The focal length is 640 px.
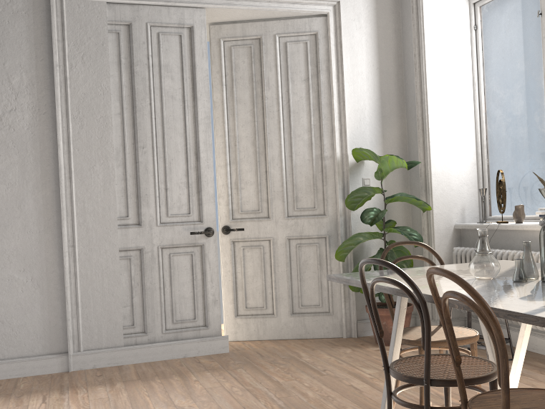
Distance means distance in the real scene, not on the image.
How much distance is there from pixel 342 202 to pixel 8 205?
2692 mm

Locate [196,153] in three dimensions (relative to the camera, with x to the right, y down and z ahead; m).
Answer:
(-0.62, -0.41, 5.18)

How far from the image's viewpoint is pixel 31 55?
4.78m

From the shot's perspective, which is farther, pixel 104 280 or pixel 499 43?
pixel 499 43

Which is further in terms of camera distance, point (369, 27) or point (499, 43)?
point (369, 27)

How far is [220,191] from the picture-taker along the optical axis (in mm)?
5617

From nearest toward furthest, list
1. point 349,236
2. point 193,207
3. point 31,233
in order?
point 31,233 → point 193,207 → point 349,236

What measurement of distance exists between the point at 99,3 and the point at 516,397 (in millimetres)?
4178

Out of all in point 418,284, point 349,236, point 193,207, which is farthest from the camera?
point 349,236

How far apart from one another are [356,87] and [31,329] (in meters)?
3.32

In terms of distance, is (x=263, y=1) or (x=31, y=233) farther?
(x=263, y=1)

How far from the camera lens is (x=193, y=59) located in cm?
519

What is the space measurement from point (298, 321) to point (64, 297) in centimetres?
198

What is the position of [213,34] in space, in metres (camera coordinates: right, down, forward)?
(-0.52, -1.50, 5.63)

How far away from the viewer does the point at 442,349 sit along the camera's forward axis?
3487 millimetres

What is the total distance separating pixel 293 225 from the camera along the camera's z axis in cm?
555

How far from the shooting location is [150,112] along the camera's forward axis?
506 cm

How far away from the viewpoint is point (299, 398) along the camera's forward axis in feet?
12.4

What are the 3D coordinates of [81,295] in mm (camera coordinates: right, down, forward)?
(-1458, 694, 4836)

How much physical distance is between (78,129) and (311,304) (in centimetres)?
243

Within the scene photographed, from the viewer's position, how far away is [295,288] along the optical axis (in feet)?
18.3

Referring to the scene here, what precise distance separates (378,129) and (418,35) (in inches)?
33.9

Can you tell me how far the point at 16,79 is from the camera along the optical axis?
4.74 meters
